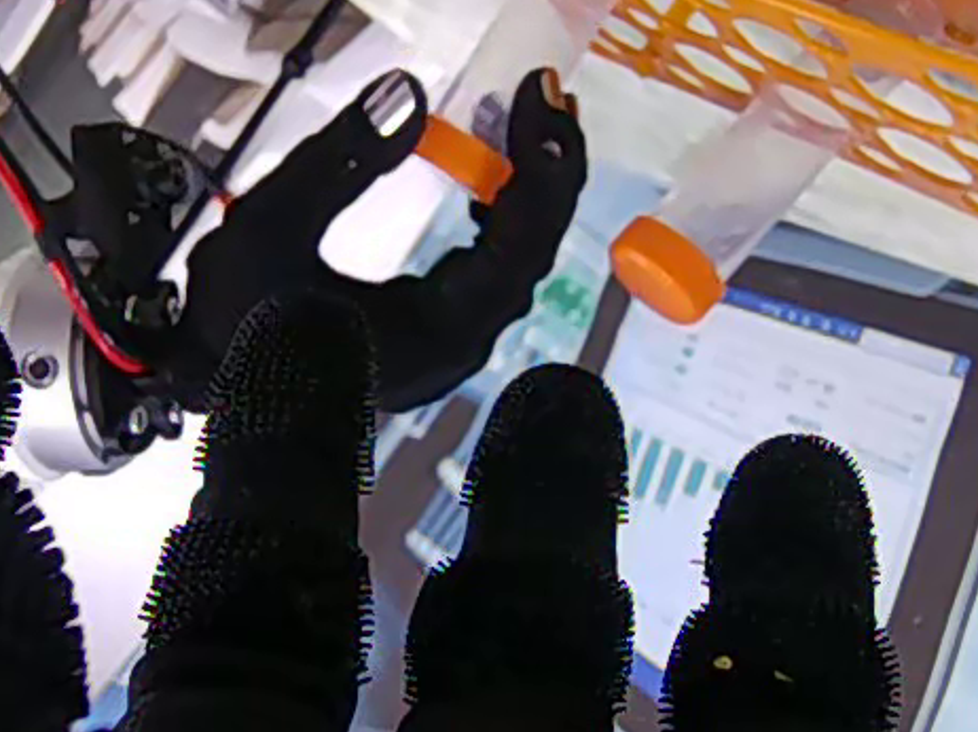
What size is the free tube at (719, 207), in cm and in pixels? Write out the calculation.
True span: about 7.2 cm
Edge pixels: (643, 301), (797, 112)
Apparent span = sqrt((797 - 643)^2 + (301 - 112)^2) = 244 px
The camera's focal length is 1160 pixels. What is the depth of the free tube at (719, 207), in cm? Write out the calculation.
Distance = focal length * true span / apparent span = 1160 * 7.2 / 244 = 34.2 cm
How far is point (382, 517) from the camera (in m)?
1.055
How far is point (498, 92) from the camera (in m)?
0.369
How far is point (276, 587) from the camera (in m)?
0.117
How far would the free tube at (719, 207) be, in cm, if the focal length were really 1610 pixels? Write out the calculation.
Distance = focal length * true span / apparent span = 1610 * 7.2 / 244 = 47.5 cm
